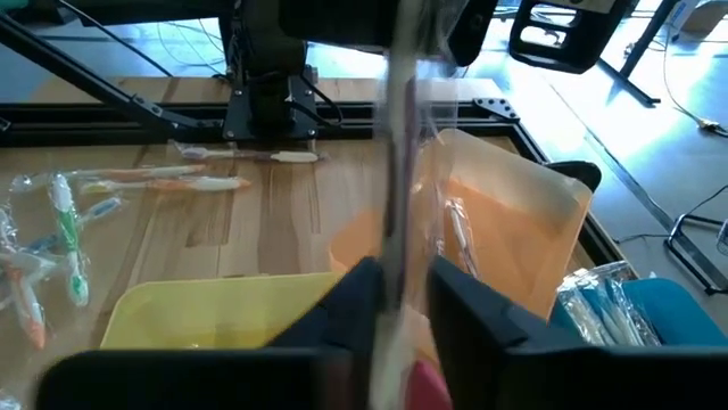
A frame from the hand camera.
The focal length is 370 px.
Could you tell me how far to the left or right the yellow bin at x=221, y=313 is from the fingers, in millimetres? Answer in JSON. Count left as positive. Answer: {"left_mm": 139}
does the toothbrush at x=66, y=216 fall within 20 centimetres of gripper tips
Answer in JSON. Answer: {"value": false}
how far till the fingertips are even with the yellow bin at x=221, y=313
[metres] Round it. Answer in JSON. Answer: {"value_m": 0.16}
